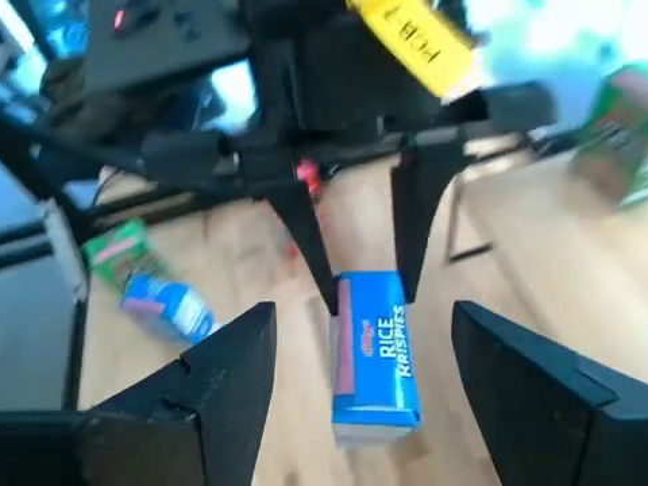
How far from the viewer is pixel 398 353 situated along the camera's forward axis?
0.642 feet

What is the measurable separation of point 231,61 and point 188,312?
65.2 centimetres

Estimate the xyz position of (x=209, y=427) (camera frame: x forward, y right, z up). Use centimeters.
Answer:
(6.5, -1.7, -2.7)

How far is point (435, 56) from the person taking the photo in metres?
0.134

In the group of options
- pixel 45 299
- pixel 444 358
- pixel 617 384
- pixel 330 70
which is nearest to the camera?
pixel 617 384

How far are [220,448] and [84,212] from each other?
2.371 ft

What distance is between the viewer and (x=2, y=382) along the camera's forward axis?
63.39 inches

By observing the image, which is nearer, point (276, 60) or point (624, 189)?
point (276, 60)

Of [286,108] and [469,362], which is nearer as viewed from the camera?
[469,362]

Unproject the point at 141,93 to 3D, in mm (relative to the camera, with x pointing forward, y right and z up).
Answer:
(939, -392, 320)

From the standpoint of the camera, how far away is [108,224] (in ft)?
2.433

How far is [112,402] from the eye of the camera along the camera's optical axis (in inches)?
2.42

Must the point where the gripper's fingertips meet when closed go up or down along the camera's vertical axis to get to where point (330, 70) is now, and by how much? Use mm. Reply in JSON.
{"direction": "up", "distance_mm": 83}

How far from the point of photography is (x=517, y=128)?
19.3 centimetres

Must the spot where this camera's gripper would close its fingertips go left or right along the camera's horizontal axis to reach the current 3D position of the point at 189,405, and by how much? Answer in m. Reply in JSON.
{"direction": "left", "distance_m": 0.030}

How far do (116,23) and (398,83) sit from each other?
1122 mm

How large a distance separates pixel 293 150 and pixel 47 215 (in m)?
0.603

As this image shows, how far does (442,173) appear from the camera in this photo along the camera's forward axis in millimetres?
200

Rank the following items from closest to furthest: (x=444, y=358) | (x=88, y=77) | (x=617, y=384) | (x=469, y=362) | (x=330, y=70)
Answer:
1. (x=617, y=384)
2. (x=469, y=362)
3. (x=330, y=70)
4. (x=444, y=358)
5. (x=88, y=77)

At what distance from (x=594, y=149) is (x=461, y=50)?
375mm

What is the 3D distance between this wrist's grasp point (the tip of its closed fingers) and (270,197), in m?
0.102

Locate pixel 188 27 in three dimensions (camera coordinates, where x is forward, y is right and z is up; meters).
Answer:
(1.012, -0.314, 0.498)

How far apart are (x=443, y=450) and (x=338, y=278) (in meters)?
0.344

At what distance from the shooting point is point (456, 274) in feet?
1.949

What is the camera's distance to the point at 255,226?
703 millimetres

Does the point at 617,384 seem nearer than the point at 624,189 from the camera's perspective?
Yes

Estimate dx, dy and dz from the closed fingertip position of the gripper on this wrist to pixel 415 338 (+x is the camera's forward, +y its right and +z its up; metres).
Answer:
(0.439, 0.103, -0.101)
